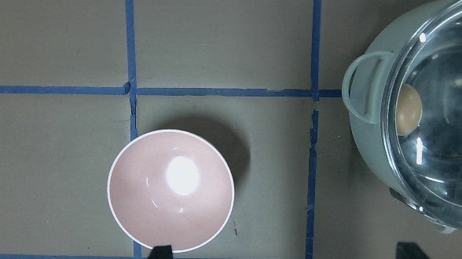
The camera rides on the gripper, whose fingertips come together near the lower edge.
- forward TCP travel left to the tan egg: 9.7 inches
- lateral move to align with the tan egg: right: 6.2 inches
